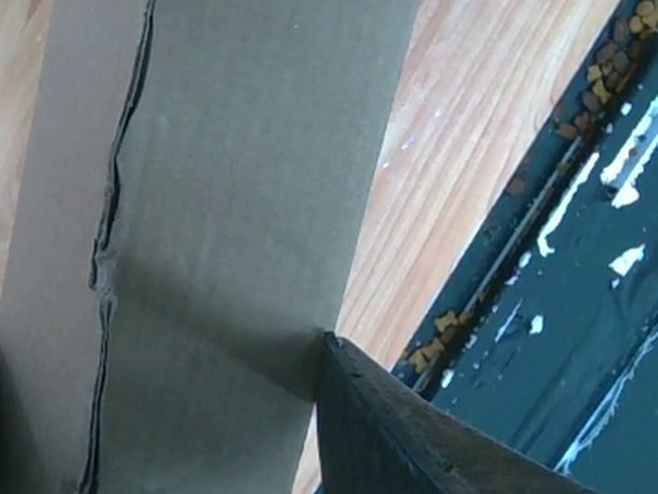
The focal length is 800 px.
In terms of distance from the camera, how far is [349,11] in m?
0.131

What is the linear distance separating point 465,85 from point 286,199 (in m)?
0.216

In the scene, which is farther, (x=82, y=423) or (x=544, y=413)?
(x=544, y=413)

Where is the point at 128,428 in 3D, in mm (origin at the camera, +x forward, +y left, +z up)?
(123, 32, -29)

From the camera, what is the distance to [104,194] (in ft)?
0.381

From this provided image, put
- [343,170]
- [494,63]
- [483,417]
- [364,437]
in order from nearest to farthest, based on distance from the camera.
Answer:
[364,437], [343,170], [494,63], [483,417]

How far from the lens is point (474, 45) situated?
33.2 cm

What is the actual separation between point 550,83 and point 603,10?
34 millimetres

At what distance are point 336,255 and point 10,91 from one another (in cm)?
21.2

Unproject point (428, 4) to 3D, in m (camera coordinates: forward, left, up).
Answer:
(0.326, -0.037, 0.095)

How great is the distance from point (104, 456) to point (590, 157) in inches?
10.85

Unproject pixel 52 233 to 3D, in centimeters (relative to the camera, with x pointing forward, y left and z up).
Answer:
(12.6, 4.6, 0.2)

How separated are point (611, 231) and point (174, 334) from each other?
269 mm

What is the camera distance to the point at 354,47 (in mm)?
133

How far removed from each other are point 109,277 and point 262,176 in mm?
30

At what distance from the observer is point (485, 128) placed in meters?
0.338

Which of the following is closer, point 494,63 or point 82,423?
point 82,423

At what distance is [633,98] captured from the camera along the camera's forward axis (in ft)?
1.141

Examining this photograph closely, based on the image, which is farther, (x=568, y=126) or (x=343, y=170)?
(x=568, y=126)

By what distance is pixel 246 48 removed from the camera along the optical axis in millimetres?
122

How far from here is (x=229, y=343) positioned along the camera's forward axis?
0.132 meters

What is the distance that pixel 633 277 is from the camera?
35.9 centimetres

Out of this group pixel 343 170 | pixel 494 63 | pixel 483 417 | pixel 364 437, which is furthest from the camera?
pixel 483 417
